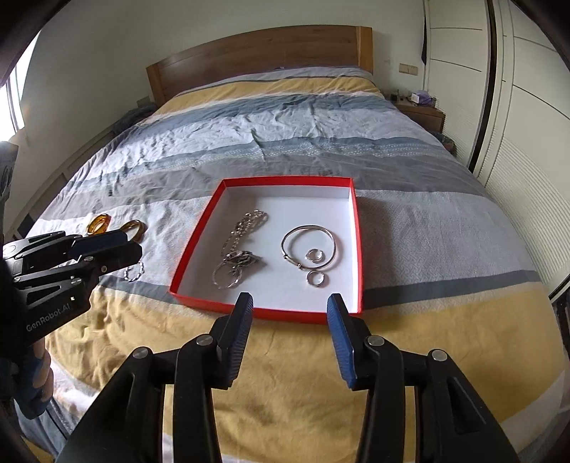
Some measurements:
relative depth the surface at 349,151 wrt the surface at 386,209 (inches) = 6.0
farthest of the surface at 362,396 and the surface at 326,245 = surface at 326,245
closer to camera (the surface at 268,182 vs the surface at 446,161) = surface at 268,182
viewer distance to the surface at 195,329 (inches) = 8.6
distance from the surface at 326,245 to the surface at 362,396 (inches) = 7.3
